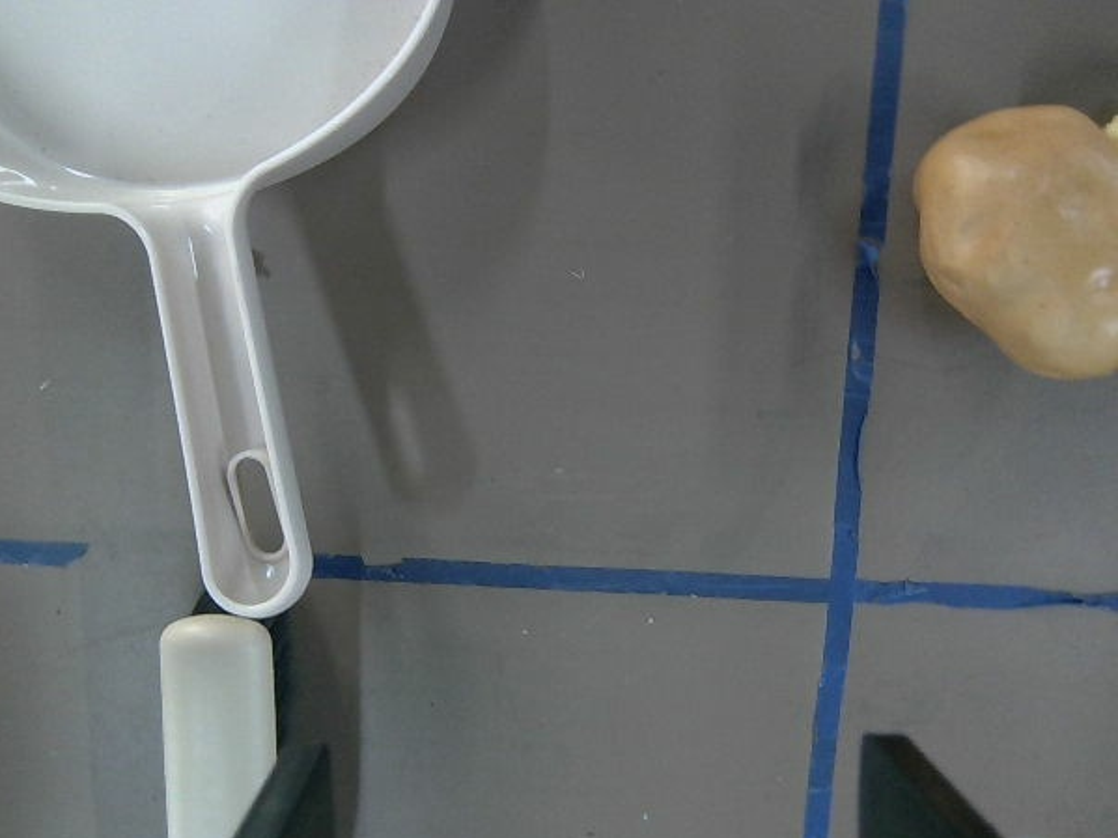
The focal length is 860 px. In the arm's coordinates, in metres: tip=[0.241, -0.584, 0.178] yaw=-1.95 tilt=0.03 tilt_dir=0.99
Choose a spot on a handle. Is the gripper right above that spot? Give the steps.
Handle: at (228, 323)
Going straight down, the gripper lands at: (571, 553)
Offset right in the image: about -0.105 m
Offset up in the image: about 0.088 m
Image right, in the arm's axes = (cos(yaw), sin(yaw)) = (cos(-1.95), sin(-1.95)) = (-0.370, -0.929)
Image up, in the arm's axes = (-sin(yaw), cos(yaw)) = (0.929, -0.370)
Move = offset right * image right + offset up * image up = -0.105 * (-0.370, -0.929) + 0.088 * (0.929, -0.370) = (0.121, 0.065) m
Goal = tip + move = (0.241, -0.584) + (0.121, 0.065) = (0.362, -0.519) m
Distance to move = sqrt(0.121^2 + 0.065^2) = 0.137 m
Lined up (within 0.02 m)? 0.137 >= 0.02, so no
